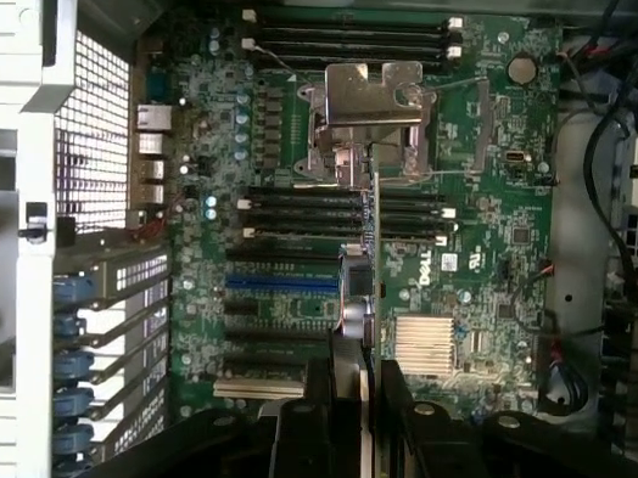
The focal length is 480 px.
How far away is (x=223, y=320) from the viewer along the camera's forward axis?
37.0 cm

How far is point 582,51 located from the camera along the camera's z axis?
1.094 ft

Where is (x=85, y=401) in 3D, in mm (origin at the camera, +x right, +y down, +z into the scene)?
(-123, 86, 253)

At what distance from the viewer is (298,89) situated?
1.155 feet

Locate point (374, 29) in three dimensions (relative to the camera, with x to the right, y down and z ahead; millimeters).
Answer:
(40, -153, 346)

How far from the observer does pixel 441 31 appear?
0.341 metres

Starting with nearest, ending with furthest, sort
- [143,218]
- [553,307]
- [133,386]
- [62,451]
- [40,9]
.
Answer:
[40,9] → [62,451] → [133,386] → [143,218] → [553,307]

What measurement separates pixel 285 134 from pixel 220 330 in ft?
0.516

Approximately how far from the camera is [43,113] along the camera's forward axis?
0.209 metres

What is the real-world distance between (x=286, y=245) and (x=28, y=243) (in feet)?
0.601

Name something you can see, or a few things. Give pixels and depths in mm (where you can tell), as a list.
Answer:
- gpu (367,259)
- motherboard (488,235): 358 mm

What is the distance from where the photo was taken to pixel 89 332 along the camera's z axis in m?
0.261

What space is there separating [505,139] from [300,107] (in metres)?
0.154

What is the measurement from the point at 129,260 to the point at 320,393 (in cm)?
20.2

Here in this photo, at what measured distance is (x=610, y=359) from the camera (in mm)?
312

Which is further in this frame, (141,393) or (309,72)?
(309,72)

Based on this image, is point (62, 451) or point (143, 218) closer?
point (62, 451)

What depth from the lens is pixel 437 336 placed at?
360mm
